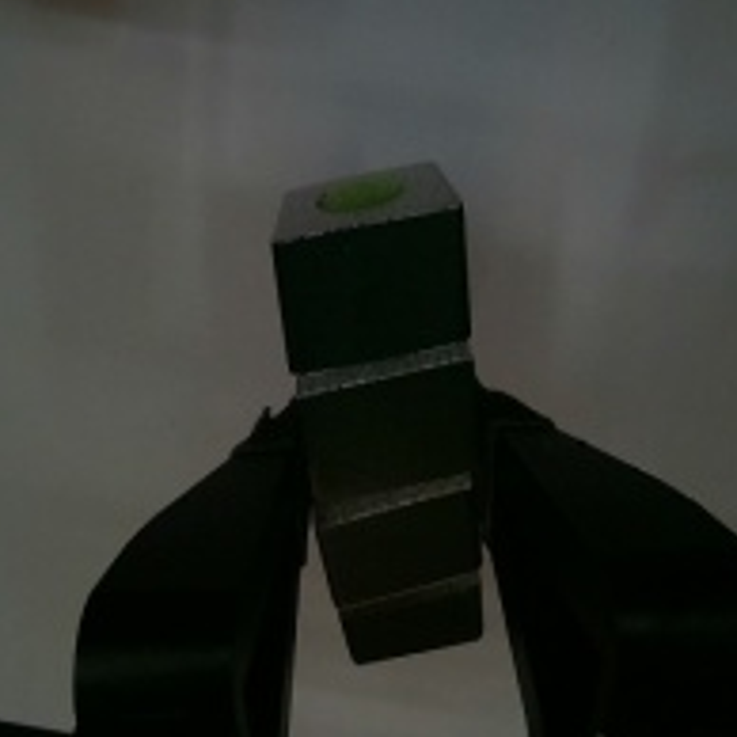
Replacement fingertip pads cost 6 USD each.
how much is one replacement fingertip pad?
6 USD
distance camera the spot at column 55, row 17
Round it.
0.16 meters
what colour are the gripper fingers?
black
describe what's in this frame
A dim view of two black gripper fingers holding a dark, blocky object with lighter bands and a green circle on its top face, against a pale blurry background.
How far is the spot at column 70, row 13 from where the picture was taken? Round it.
0.16 meters
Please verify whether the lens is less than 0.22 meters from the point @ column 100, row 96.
Yep
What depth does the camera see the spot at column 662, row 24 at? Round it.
0.15 meters
